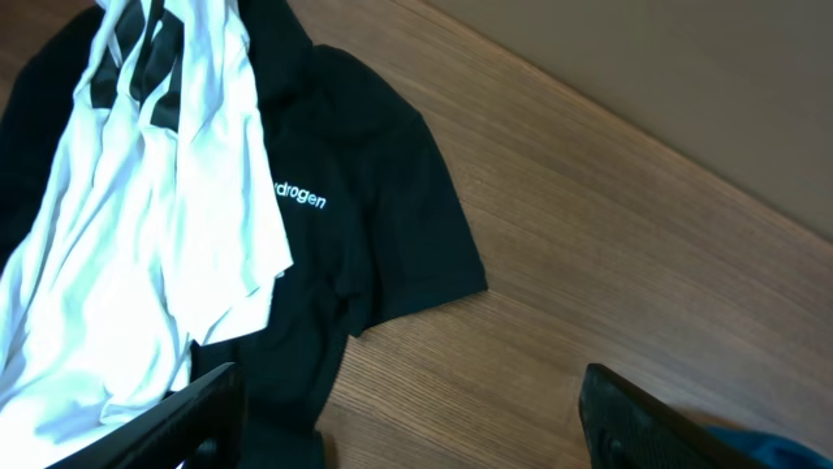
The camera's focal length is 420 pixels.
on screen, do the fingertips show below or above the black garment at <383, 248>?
below

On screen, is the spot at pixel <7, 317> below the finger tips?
no

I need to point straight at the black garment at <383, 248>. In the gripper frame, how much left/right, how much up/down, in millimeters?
left 29 millimeters, down 98 millimeters

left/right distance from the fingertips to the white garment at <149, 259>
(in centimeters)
left 19.1 centimeters

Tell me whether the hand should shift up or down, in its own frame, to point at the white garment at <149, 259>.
down

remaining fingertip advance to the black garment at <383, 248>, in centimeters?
approximately 25.0 centimeters

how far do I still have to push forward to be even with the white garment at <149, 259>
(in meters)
approximately 0.189 meters

